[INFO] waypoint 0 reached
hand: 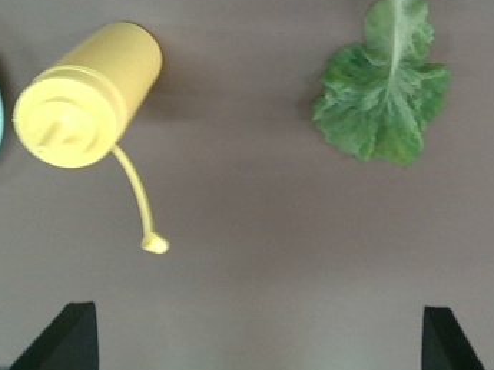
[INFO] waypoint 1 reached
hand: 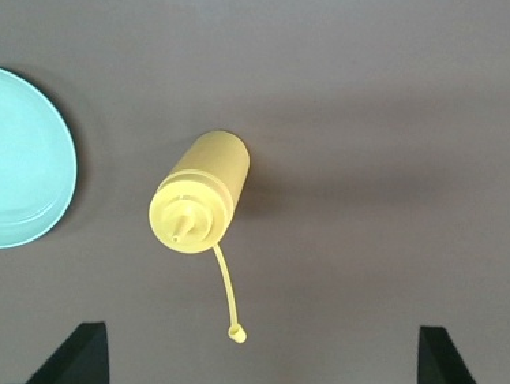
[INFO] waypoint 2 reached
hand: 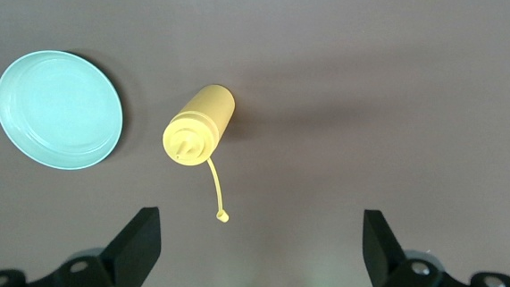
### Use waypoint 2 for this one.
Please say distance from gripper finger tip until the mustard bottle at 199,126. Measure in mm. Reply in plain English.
Around 262 mm to the mustard bottle at 199,126.

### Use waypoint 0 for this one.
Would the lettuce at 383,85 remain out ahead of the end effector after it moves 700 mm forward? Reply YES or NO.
NO.

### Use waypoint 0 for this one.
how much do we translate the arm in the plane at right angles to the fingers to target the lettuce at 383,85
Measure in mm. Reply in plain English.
The move is 87 mm to the right and 51 mm up.

